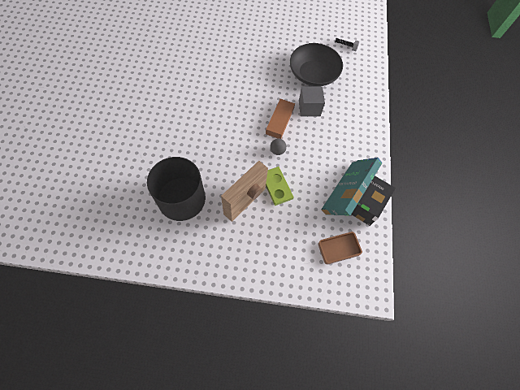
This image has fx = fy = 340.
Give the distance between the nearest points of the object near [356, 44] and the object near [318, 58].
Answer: About 6.0cm
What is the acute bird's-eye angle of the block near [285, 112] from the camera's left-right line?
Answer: About 69 degrees
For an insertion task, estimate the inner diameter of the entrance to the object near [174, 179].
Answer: About 10.3cm
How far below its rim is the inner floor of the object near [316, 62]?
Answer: About 3.4cm
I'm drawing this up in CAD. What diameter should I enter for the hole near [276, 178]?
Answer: About 2.3cm
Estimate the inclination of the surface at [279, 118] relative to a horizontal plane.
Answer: About 0 degrees
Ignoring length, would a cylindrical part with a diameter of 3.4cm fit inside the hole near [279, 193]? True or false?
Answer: False
